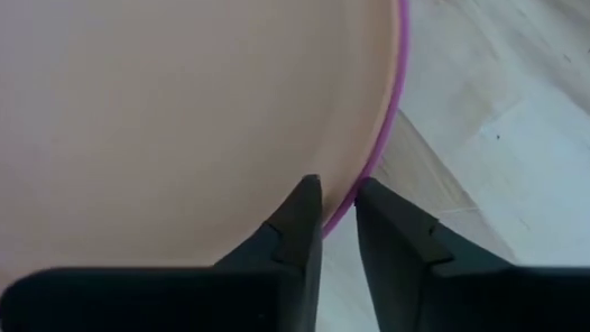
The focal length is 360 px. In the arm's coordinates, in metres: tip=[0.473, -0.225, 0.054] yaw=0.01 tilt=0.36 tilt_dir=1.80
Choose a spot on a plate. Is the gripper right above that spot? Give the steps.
Plate: at (173, 68)
Spot straight below the gripper: (341, 173)
Gap right in the picture ≈ -0.073 m
Gap up in the picture ≈ 0.046 m
Picture right, in the arm's axes = (cos(yaw), sin(yaw)) = (cos(0.01), sin(0.01)) = (1.000, 0.010)
Picture up, in the arm's axes = (-sin(yaw), cos(yaw)) = (-0.010, 1.000)
Move = gap right × picture right + gap up × picture up = -0.073 × (1.000, 0.010) + 0.046 × (-0.010, 1.000) = (-0.073, 0.045) m
Target = tip + move = (0.473, -0.225) + (-0.073, 0.045) = (0.400, -0.180) m
Length of the move = √((-0.073)² + 0.045²) = 0.086 m
Lined up (within 0.02 m)? 0.086 ≥ 0.02, so no
